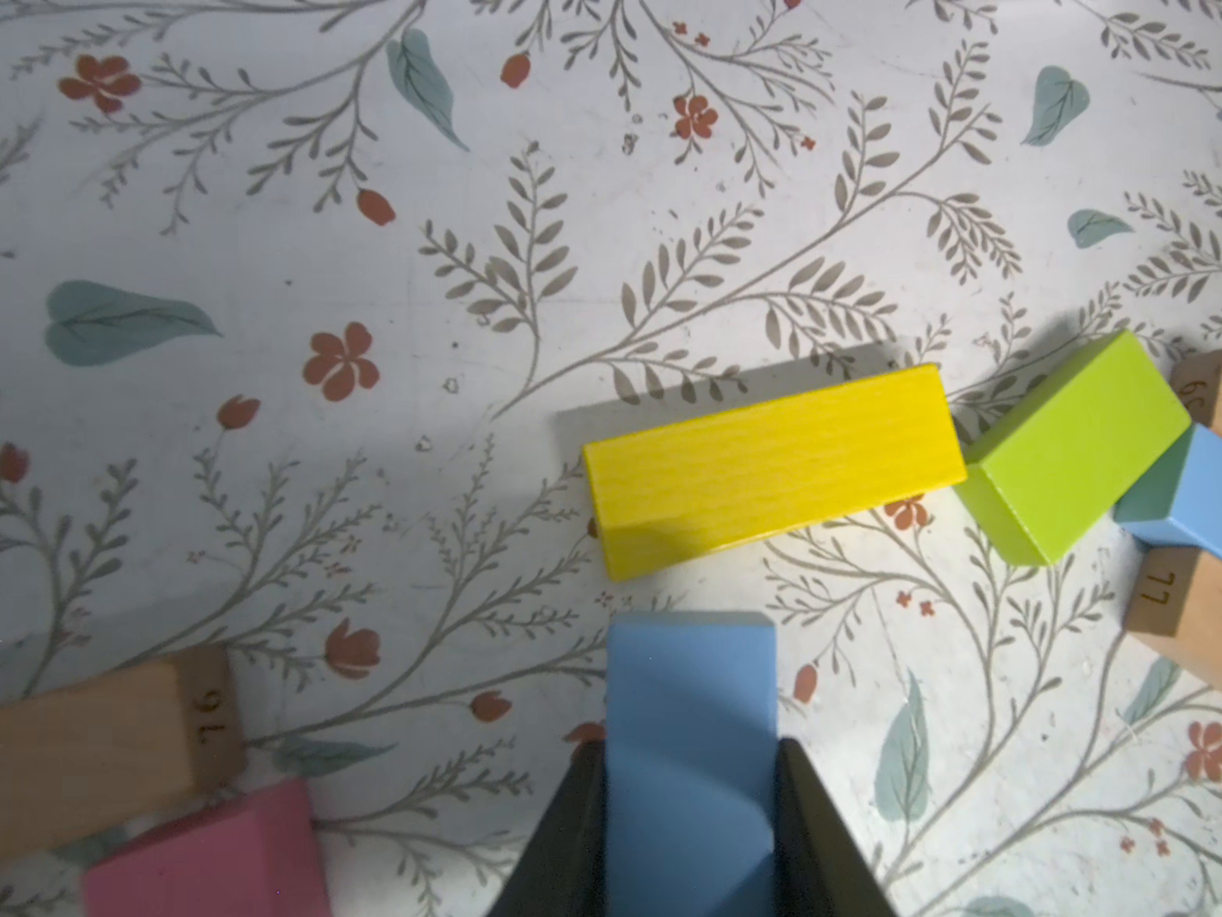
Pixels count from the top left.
If paint floods the photo upward from the bottom, does the light blue block seen at [690, 692] stay clear of it longer than the lime green block seen at [1059, 457]?
a) yes
b) no
=> b) no
Which side of the light blue block seen at [690, 692], left or right from the camera's view, is farther from the lime green block seen at [1059, 457] for a hand to reach in?
a) right
b) left
=> b) left
Sweeping upward from the bottom border of the picture, would the pink block seen at [221, 874] be reached after the yellow block seen at [711, 483]?
a) no
b) yes
=> a) no
From the camera's view, which of the two is not the rightmost: the lime green block seen at [1059, 457] or the yellow block seen at [711, 483]?
a) the yellow block
b) the lime green block
=> a) the yellow block
Suppose the light blue block seen at [690, 692] is to be moved into the pink block seen at [221, 874]'s column of the photo. Is the needed shift toward the left?
a) yes
b) no
=> a) yes
If a level laser beam moves downward across the image from its top, which of the pink block seen at [221, 874] or the lime green block seen at [1059, 457] does it cross first?
a) the lime green block
b) the pink block
=> a) the lime green block
